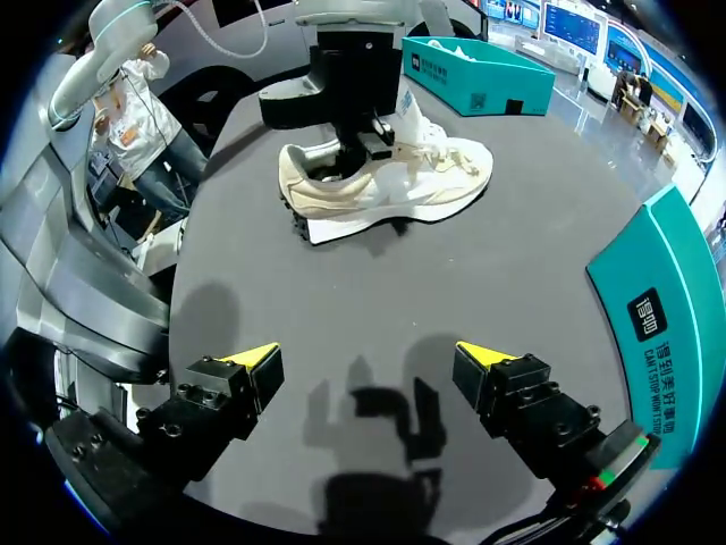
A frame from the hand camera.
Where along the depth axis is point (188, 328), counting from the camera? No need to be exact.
It's about 27 cm away.

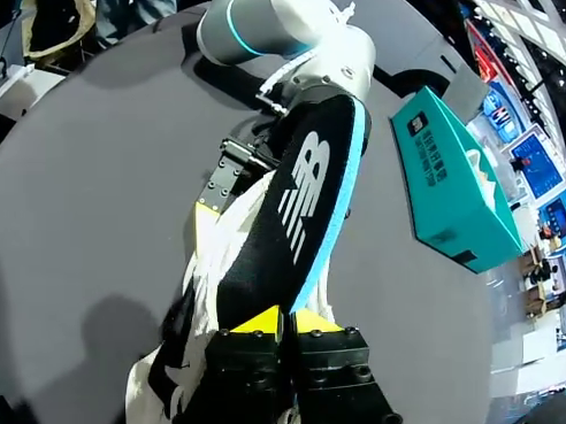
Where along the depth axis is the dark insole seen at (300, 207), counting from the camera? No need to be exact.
It's about 13 cm away.

